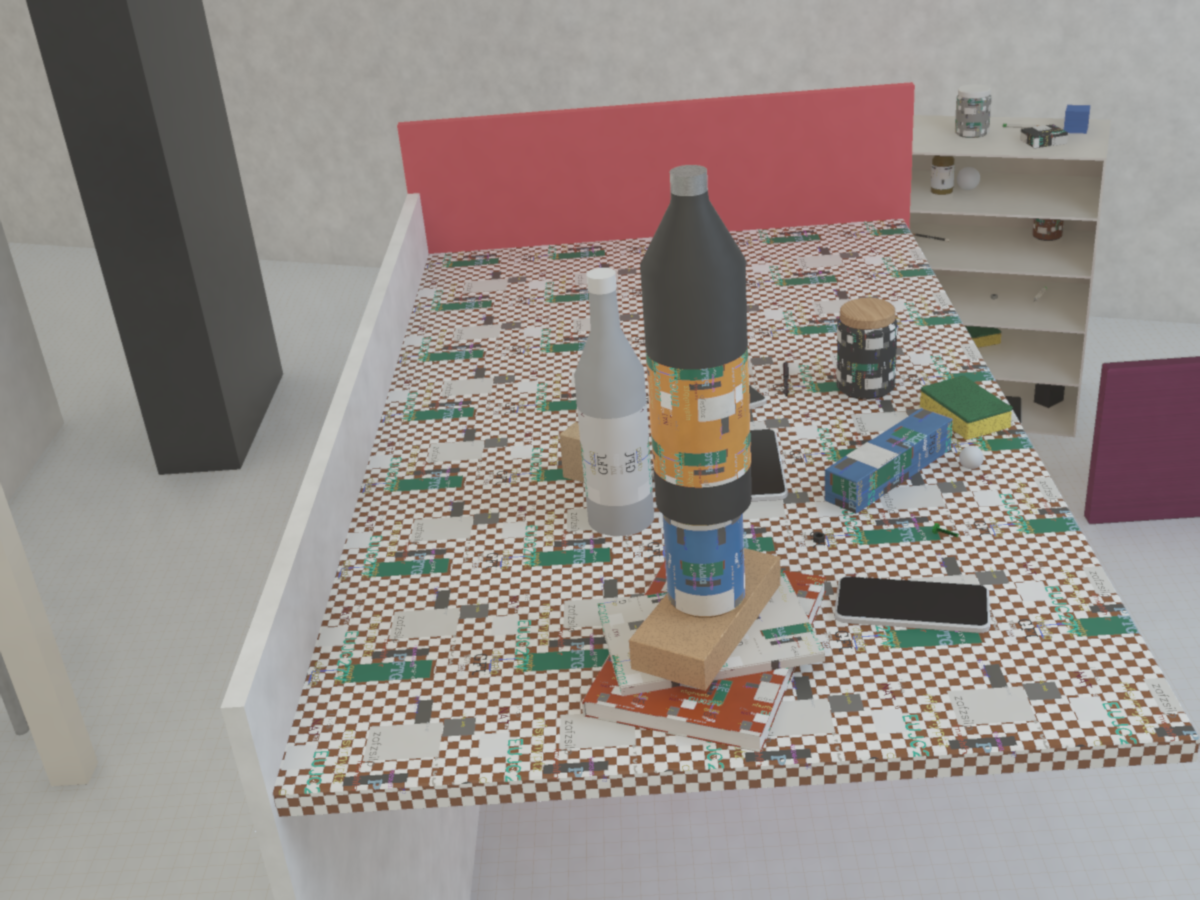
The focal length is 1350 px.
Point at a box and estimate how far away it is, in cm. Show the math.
Position in the image: (887, 460)
Edges: (873, 438), (902, 481)
Size in pixels = √((902 − 873)² + (481 − 438)²) = 52 px
True size ≈ 5.9 cm
Depth = focal length × true size / size in pixels = 1350 × 5.9 / 52 = 153.2 cm
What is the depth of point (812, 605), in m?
1.340
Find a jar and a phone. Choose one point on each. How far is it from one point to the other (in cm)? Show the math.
Jar: pixel (866, 348), depth ≈ 169.8 cm
Phone: pixel (913, 604), depth ≈ 134.6 cm
Difference across the image ≈ 28.3 cm
Depth difference = 169.8 − 134.6 = 35.2 cm
Straight-line distance = √(difference across the image² + depth difference²) = √(28.3² + 35.2²) = 45.2 cm
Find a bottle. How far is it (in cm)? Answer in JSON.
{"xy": [612, 419], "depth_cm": 143.5}
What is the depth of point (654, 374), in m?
1.145
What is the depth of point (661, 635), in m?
1.242
